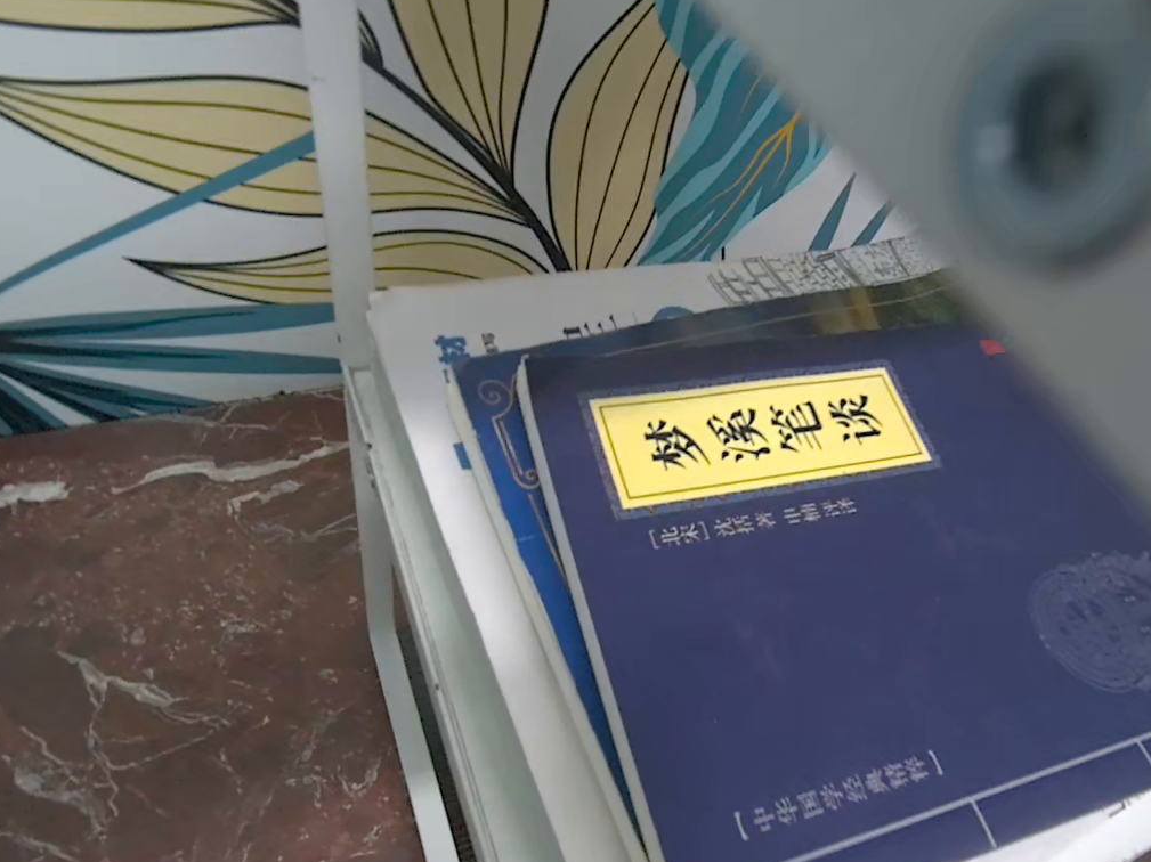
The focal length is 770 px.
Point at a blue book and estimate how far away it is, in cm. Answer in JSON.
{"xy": [913, 649], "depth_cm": 17.7}
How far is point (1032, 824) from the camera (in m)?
0.159
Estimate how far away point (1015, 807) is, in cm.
16.1
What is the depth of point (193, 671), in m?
0.349
